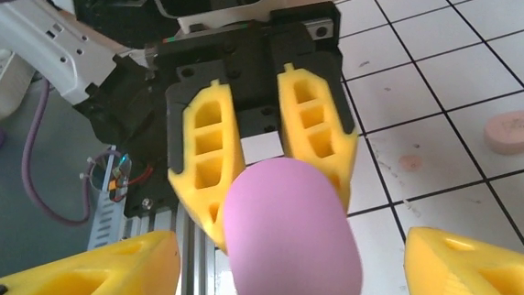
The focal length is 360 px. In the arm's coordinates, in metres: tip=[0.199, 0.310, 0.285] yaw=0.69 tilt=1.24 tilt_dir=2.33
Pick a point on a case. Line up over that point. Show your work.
Case: pixel (290, 245)
Going straight down, the gripper lands at: (303, 272)
Offset right in the image ≈ -0.004 m
Offset up in the image ≈ 0.008 m
Image right, in the arm's axes = (cos(yaw), sin(yaw)) = (cos(0.69), sin(0.69)) = (0.771, 0.637)
Image up, in the arm's axes = (-sin(yaw), cos(yaw)) = (-0.637, 0.771)
Move = offset right × image right + offset up × image up = -0.004 × (0.771, 0.637) + 0.008 × (-0.637, 0.771) = (-0.008, 0.004) m
Target = tip + move = (0.199, 0.310) + (-0.008, 0.004) = (0.191, 0.314) m
Length of the move = √((-0.008)² + 0.004²) = 0.009 m
Lined up before the move (within 0.02 m)? 0.009 < 0.02, so yes
